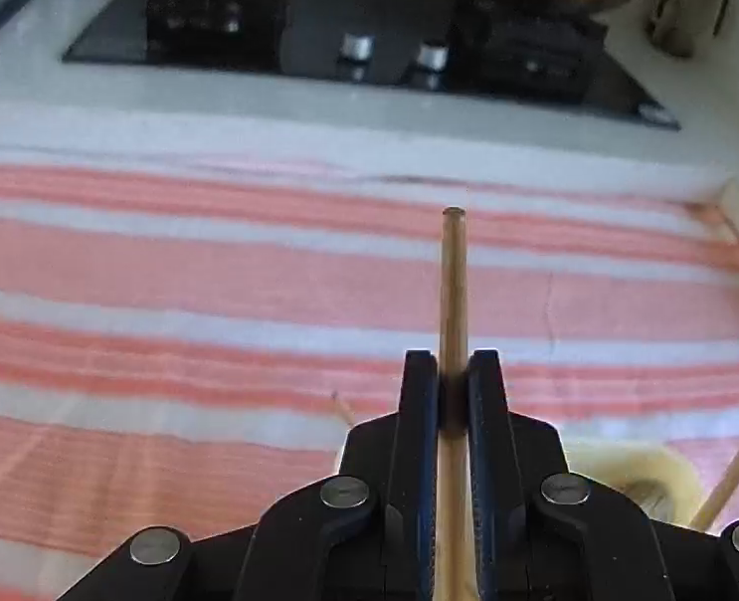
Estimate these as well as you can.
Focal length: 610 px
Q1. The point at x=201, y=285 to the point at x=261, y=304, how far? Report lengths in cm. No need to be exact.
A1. That's roughly 5 cm.

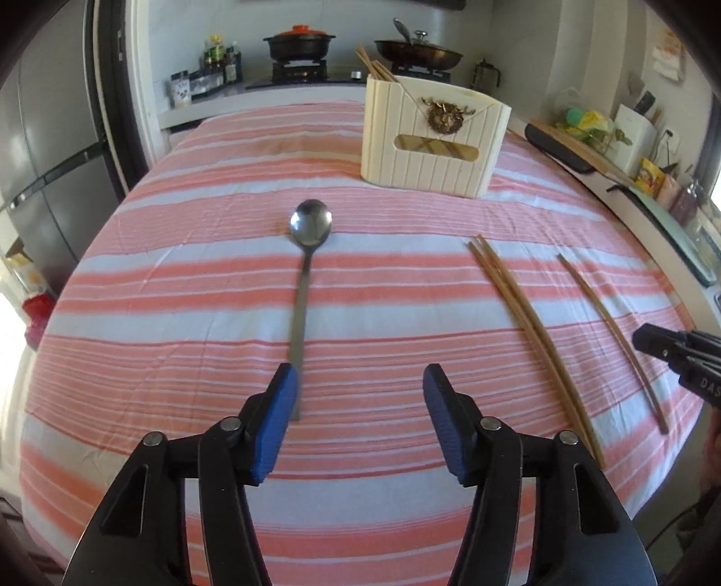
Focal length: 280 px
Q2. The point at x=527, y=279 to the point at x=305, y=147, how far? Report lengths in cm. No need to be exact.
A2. That's roughly 35 cm.

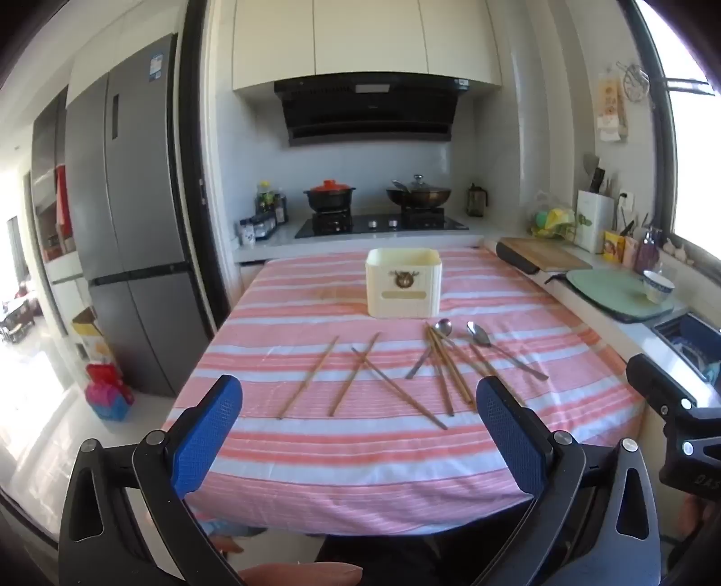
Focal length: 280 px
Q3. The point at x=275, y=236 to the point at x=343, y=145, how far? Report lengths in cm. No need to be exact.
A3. That's roughly 67 cm.

